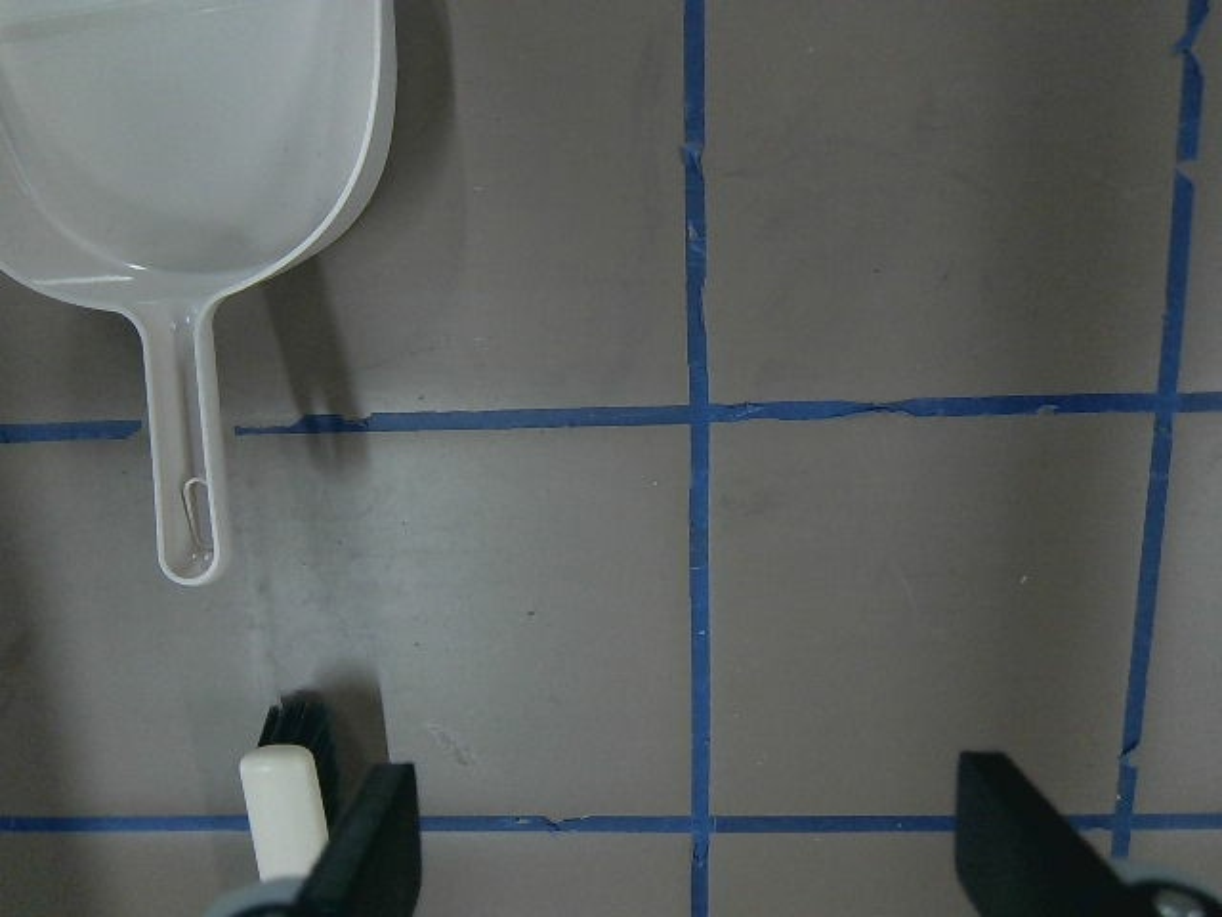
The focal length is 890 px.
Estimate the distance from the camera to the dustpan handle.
The dustpan handle sits about 40.5 centimeters away.
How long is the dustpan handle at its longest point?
12.5 centimeters, roughly.
